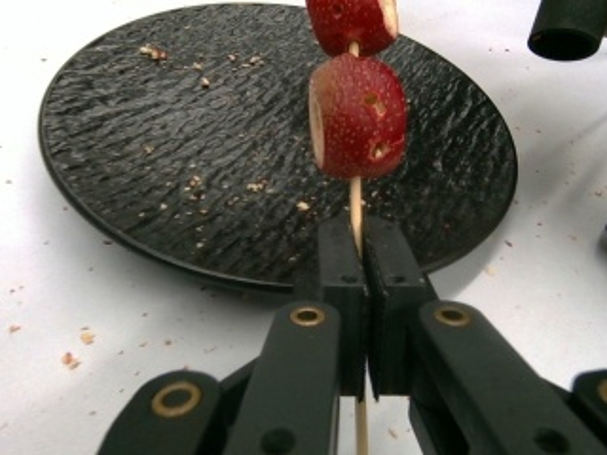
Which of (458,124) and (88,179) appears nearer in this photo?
(88,179)

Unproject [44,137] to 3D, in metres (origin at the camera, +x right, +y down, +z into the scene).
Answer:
(-0.096, -0.033, 0.154)

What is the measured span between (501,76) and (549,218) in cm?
13.8

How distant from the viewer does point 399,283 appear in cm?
7.5

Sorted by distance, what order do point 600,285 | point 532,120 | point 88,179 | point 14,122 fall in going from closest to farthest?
point 88,179 → point 600,285 → point 14,122 → point 532,120

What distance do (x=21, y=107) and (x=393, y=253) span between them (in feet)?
0.663

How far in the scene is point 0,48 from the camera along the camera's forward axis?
0.753ft

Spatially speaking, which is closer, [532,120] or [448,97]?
[448,97]

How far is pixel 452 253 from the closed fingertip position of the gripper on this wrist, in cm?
4.9

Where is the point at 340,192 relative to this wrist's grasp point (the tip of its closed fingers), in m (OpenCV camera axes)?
(0.003, -0.022, 0.060)

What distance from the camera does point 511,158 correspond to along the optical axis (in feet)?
0.600

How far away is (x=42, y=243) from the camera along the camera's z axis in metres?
0.152

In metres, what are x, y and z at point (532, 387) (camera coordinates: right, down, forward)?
(0.030, 0.021, 0.052)

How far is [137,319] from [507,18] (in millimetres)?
386

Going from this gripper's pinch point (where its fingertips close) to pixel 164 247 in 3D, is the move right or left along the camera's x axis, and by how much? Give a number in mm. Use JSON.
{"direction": "left", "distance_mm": 56}

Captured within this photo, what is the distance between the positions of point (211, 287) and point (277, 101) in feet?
0.363

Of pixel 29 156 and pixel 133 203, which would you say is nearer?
pixel 133 203

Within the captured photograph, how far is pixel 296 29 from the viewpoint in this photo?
25.1 centimetres

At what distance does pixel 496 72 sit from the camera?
28.6cm

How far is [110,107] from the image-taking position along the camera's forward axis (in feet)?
0.597

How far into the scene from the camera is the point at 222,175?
170 millimetres

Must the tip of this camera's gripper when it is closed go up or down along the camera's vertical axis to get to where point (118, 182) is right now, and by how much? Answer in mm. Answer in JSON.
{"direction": "up", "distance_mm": 24}

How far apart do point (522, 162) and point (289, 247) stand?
15.2 cm

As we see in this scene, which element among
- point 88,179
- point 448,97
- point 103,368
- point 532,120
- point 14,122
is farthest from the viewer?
point 532,120

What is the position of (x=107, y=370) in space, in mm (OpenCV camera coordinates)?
(-59, 43, 125)

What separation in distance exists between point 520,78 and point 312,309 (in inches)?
11.31

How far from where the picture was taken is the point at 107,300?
14.0 cm
